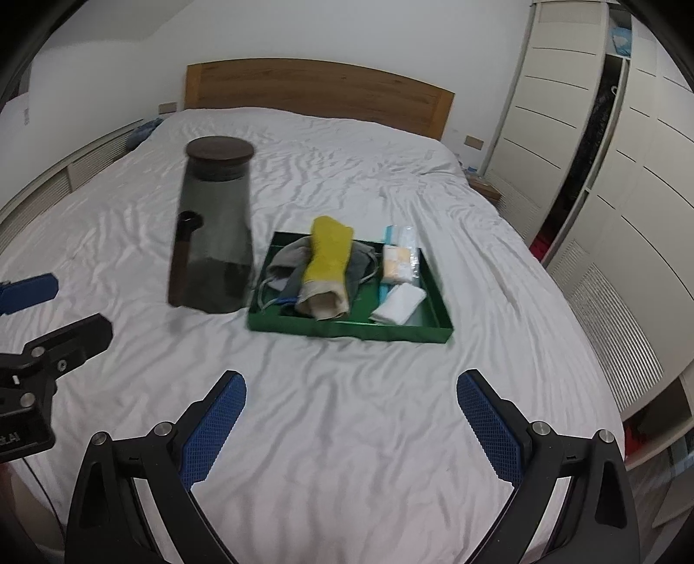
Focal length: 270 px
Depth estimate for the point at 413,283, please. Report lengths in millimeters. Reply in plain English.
The estimated depth of the point at 413,283 from the camera is 493mm.
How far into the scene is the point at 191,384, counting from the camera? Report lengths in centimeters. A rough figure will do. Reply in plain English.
Looking through the camera, the point at 191,384 is about 28cm away.
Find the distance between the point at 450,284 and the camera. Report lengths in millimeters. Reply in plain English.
Measured from the camera, the point at 450,284 is 536mm away.
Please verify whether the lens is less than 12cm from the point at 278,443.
nope
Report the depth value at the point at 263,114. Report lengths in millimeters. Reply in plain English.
The point at 263,114 is at a depth of 1202mm.
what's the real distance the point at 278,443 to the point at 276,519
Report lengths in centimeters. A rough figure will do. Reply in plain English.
Between the point at 278,443 and the point at 276,519, the distance is 9cm.
